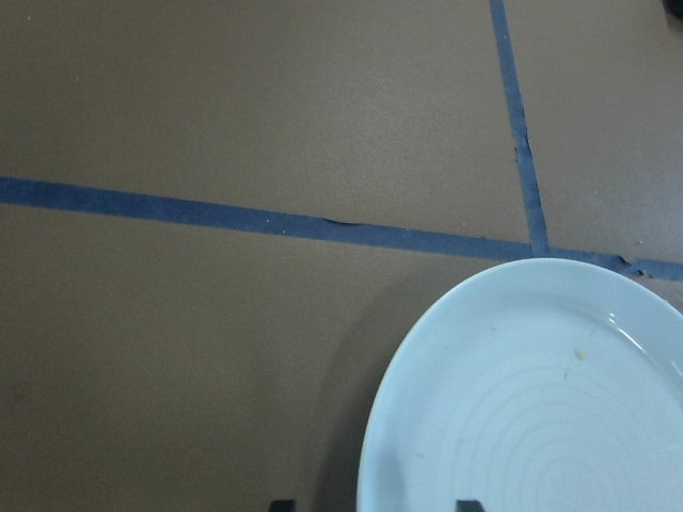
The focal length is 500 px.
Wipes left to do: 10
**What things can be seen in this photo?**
White plate, blue tape strips, brown surface, dark gripper tips, dark object at top right corner

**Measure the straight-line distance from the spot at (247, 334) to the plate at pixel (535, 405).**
approx. 11.7 cm

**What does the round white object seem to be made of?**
Glazed ceramic or smooth plastic

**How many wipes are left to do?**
There are 10 wipes left to do.

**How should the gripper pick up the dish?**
Grip the rim gently, keep it level

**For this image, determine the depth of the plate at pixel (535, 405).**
approx. 19.8 cm

